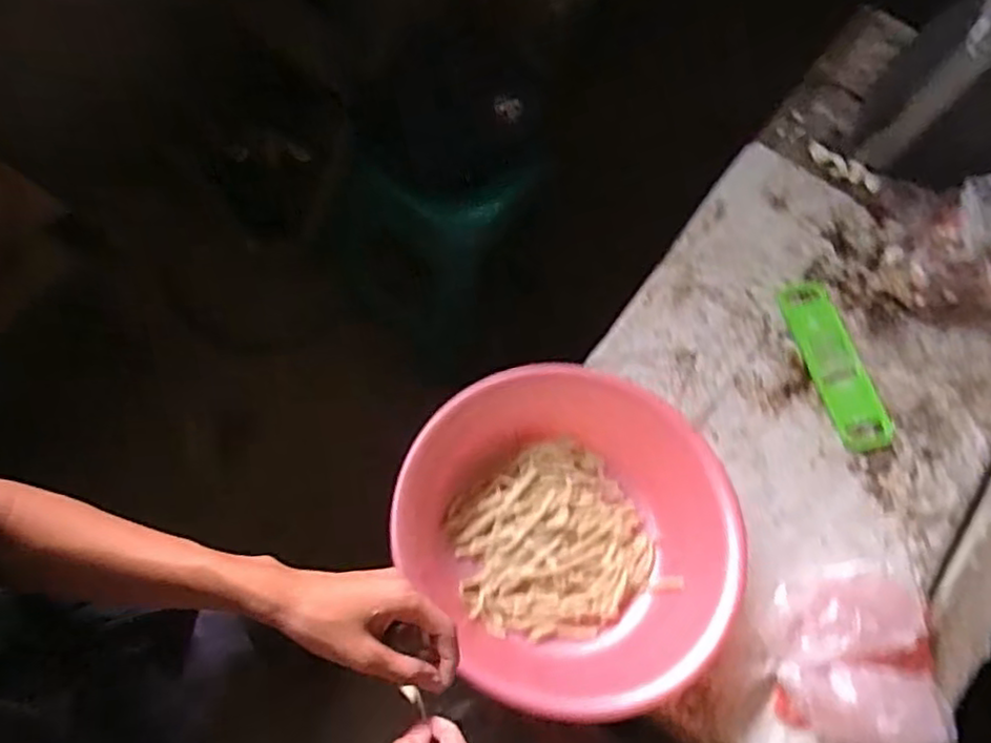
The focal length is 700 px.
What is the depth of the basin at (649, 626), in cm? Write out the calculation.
Endpoints: (569, 365), (569, 723)
Actual span ≈ 46.2 cm
Span in pixels = 723 - 365 = 358 px
Depth = focal length · actual span / span in pixels = 700 · 46.2 / 358 = 90.3 cm
